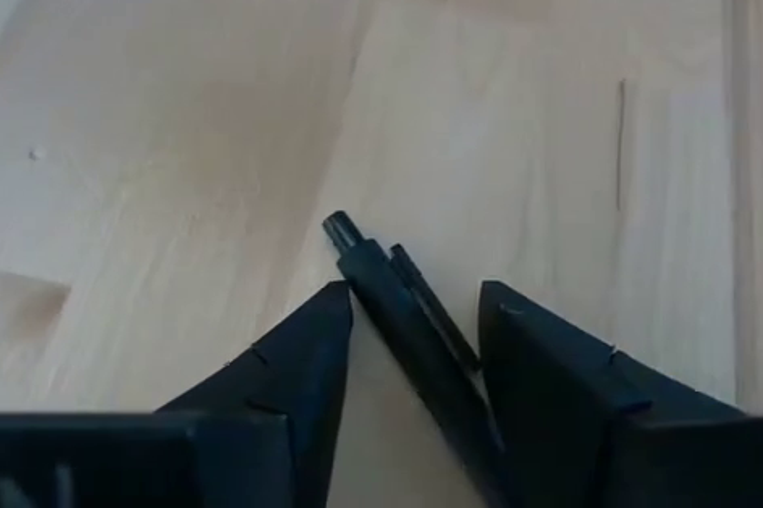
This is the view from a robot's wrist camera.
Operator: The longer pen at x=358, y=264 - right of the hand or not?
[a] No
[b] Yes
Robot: a
